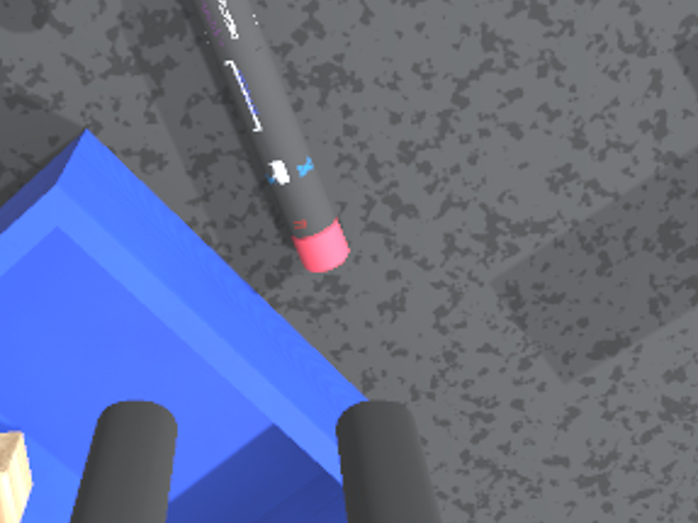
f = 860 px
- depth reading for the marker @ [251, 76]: 8.7 inches.
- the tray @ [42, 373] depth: 10.6 inches.
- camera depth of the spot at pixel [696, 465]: 12.5 inches.
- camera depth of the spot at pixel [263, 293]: 10.5 inches.
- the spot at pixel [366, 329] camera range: 10.9 inches.
